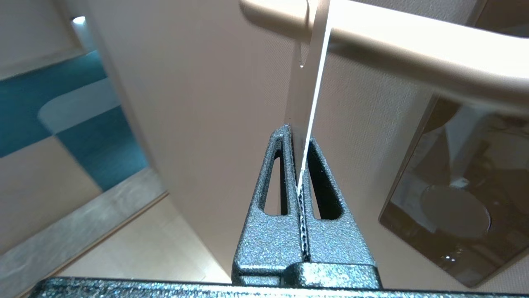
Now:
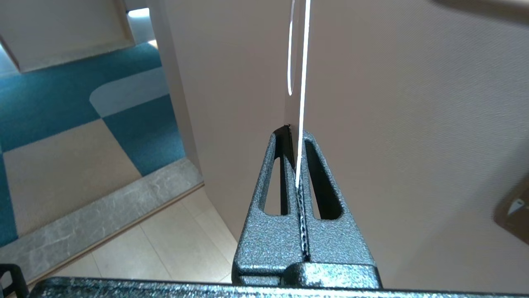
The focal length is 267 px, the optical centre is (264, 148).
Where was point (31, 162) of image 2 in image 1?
out of view
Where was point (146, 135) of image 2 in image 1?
[105, 147]
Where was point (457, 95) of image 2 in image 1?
[333, 101]
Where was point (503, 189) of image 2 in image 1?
[385, 190]
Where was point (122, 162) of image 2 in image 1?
[80, 180]
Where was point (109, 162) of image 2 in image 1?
[65, 181]
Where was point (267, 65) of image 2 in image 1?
[186, 73]
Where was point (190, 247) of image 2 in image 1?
[159, 259]
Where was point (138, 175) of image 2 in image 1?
[98, 191]
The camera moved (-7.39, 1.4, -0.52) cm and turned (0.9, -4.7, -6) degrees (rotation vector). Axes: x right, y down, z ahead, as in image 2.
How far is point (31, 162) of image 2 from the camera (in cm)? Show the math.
Match in image 1: out of view, so can't triangulate
Estimated depth ~ 144.1 cm
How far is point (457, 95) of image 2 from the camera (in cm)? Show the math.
Match in image 1: (333, 101)
Lens distortion: small
Corrected for the turn = (333, 101) rotated by (-0.9, 4.7, 6) degrees = (361, 113)
Parallax in x = 361 - 457 = -96 px
Pixels from centre = 361 - 264 = 97 px
Depth = (focal length * move right - pixels from centre * move ahead) / parallax = (267 * (-7.39) - 97 * (-0.52)) / (-96) = (-1973.13 - (-50.44)) / (-96) = -1922.69 / (-96) = 20.0 cm
